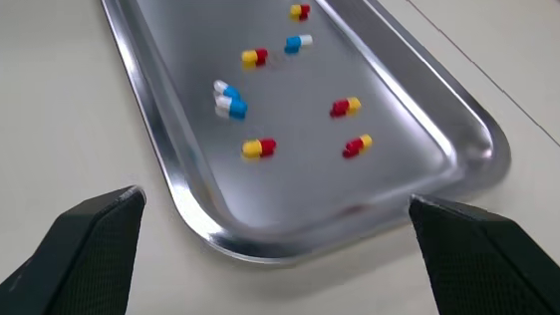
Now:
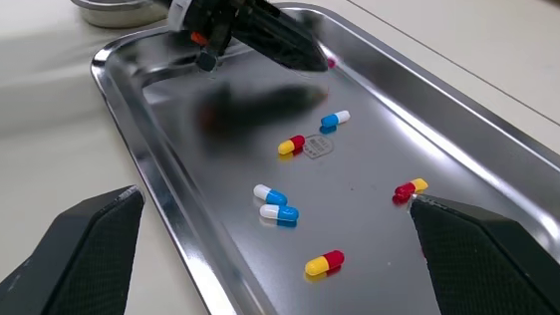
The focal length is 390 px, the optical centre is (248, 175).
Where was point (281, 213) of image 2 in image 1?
[233, 105]
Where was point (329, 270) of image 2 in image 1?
[262, 153]
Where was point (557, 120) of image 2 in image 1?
[488, 71]
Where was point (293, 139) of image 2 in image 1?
[258, 50]
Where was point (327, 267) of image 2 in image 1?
[260, 149]
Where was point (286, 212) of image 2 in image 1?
[237, 105]
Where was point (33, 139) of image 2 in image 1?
[30, 16]
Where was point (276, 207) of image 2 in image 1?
[229, 99]
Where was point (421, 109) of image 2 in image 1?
[373, 42]
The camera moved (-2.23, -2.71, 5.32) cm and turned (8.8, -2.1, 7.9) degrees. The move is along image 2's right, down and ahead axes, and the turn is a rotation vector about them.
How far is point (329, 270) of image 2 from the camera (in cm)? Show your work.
Match in image 1: (262, 153)
Lens distortion: small
Corrected for the turn = (262, 153) rotated by (-8.8, 2.1, -7.9) degrees = (277, 210)
Disparity in y = 210 - 270 = -60 px
Pixels from centre = 210 - 175 = 35 px
Depth = (focal length × move down - pixels from centre × move ahead) / disparity = (390 × (-2.71) - 35 × 5.32) / (-60) = (-1056.9 - 186.2) / (-60) = -1243.1 / (-60) = 20.7 cm
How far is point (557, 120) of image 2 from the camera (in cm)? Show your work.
Match in image 1: (488, 71)
Lens distortion: too large to triangulate
Depth ≈ 29.6 cm
